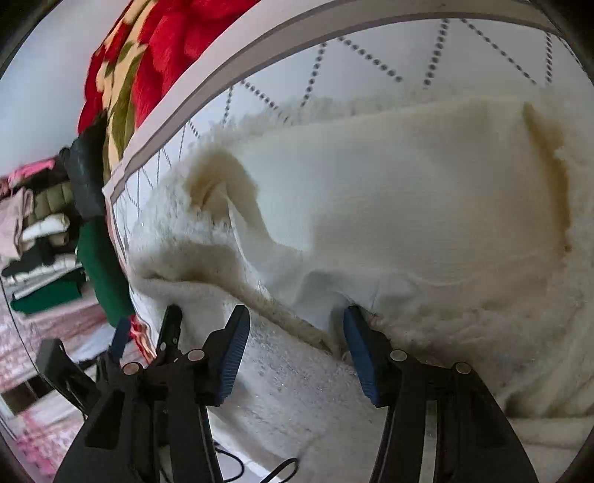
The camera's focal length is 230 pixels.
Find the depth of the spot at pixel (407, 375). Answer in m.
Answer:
0.064 m
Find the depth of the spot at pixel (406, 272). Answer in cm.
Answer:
8.6 cm
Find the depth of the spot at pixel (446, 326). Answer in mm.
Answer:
78 mm
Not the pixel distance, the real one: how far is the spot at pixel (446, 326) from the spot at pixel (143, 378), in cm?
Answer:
12.4 cm
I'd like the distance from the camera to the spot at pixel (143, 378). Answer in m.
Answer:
0.061 m
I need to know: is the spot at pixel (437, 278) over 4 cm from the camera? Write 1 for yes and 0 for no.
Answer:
1
